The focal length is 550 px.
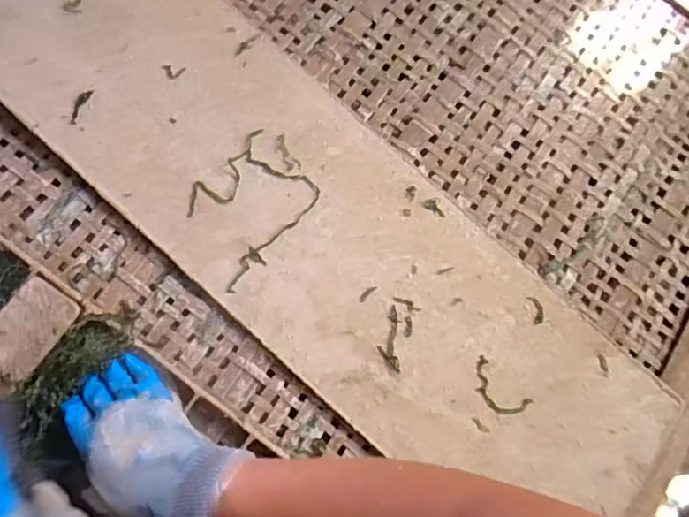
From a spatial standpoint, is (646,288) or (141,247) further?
(646,288)

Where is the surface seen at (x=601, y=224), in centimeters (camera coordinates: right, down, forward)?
(27.1, -3.6, 61.9)

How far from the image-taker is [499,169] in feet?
1.996

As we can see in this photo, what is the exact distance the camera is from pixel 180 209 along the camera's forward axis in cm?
50.5

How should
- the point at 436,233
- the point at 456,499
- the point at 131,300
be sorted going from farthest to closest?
the point at 436,233, the point at 131,300, the point at 456,499

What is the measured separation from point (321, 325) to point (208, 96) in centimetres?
25.3

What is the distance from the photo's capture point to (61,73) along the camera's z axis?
50.2 cm

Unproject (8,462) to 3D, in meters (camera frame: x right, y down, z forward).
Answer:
(-0.219, 0.133, 0.332)

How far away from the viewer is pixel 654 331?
2.000ft

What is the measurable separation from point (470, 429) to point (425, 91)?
0.354m

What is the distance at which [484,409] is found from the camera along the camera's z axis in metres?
0.531

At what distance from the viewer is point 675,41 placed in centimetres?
67.6

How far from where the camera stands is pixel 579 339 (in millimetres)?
568

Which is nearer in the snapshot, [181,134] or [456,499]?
[456,499]

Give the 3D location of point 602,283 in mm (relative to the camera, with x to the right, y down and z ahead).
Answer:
(265, 26, 603)

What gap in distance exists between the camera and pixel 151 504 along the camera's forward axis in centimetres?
37.4

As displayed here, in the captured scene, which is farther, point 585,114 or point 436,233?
point 585,114

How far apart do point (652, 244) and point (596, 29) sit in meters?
0.249

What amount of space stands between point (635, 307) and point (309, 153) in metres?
0.376

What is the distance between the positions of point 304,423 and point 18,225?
323 mm

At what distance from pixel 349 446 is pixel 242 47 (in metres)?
0.408

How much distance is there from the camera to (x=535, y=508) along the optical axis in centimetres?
29.0

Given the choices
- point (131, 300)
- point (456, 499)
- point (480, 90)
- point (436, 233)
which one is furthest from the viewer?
point (480, 90)
